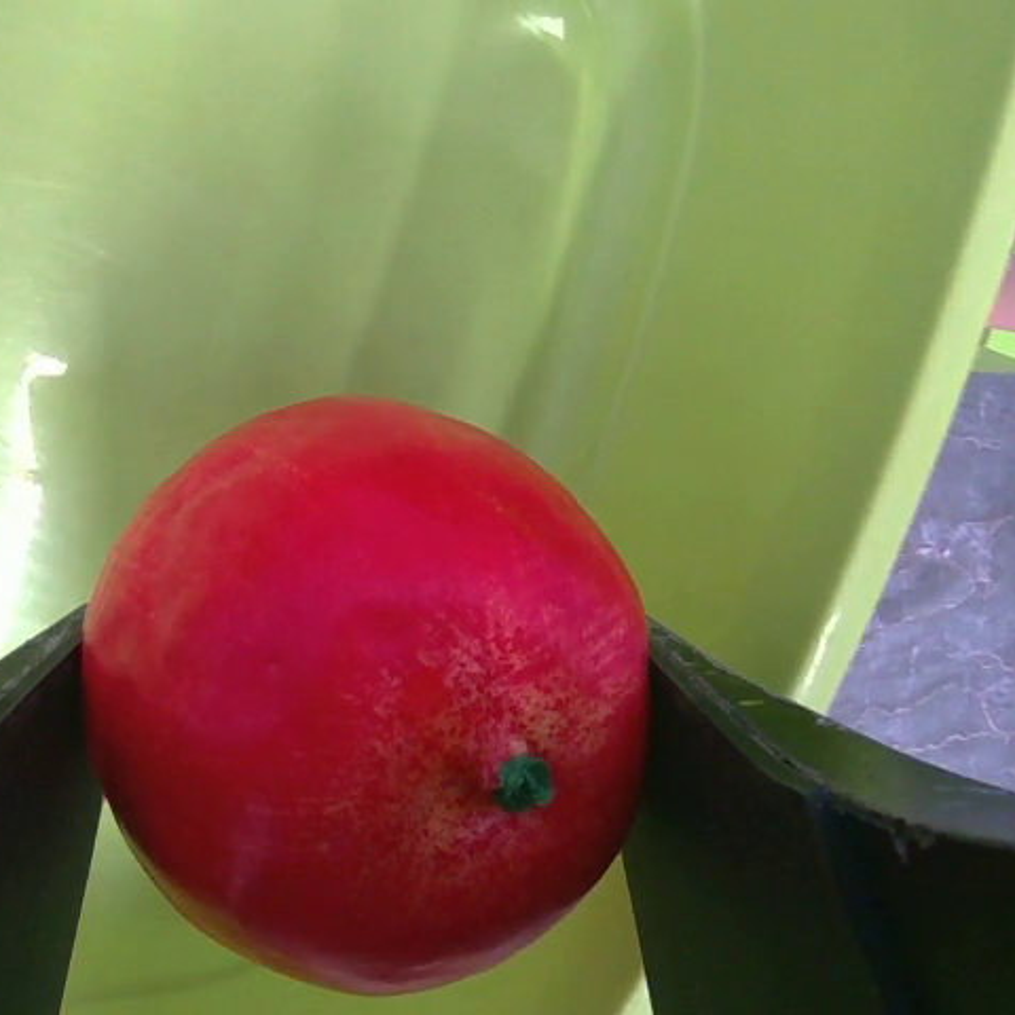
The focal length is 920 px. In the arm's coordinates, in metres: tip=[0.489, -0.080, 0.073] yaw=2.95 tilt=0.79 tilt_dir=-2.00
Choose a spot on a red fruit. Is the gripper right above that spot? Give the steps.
Red fruit: pixel (366, 639)
Going straight down, the gripper lands at: (359, 624)
Gap right in the picture ≈ -0.010 m
Gap up in the picture ≈ 0.011 m
Picture right, in the arm's axes = (cos(yaw), sin(yaw)) = (cos(2.95), sin(2.95)) = (-0.982, 0.190)
Picture up, in the arm's axes = (-sin(yaw), cos(yaw)) = (-0.190, -0.982)
Move = gap right × picture right + gap up × picture up = -0.010 × (-0.982, 0.190) + 0.011 × (-0.190, -0.982) = (0.008, -0.013) m
New position = tip + move = (0.489, -0.080) + (0.008, -0.013) = (0.497, -0.093) m
Length of the move = √(0.008² + (-0.013)²) = 0.015 m
Lined up (within 0.02 m)? 0.015 < 0.02, so yes
